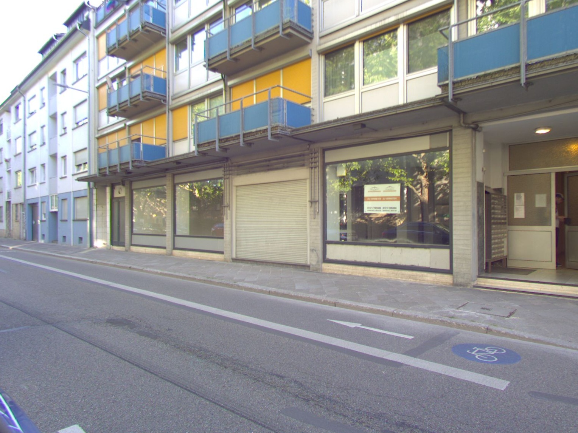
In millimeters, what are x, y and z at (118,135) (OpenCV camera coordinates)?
(-8756, -4074, 19736)

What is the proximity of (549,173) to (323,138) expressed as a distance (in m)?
5.54

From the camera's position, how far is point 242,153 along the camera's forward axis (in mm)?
12310

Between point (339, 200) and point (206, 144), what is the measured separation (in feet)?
14.7

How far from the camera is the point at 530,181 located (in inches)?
354

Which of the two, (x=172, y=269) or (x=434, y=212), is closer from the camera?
(x=172, y=269)

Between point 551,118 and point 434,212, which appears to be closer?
point 551,118

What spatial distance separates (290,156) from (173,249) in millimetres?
7544

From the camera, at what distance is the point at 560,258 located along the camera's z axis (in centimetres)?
865

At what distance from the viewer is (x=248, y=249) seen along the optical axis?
41.4 feet

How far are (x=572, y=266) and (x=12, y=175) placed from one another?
42146 mm

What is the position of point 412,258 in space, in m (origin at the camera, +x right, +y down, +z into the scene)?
(2.87, 0.95, 8.63)

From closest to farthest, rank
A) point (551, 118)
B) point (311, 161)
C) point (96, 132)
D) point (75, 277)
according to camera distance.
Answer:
1. point (551, 118)
2. point (311, 161)
3. point (75, 277)
4. point (96, 132)

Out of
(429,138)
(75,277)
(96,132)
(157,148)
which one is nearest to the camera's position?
(429,138)

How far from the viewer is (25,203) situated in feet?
106

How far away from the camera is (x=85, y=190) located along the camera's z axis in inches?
895

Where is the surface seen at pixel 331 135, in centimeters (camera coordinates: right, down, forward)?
(111, -204, 968)

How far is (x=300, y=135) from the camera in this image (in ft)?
32.0

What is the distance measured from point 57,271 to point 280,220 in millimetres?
7869

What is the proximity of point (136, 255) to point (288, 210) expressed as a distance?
29.7 feet

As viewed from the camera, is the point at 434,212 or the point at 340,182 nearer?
the point at 340,182

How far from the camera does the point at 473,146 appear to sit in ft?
25.0

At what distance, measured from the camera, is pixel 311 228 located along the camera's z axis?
34.7ft
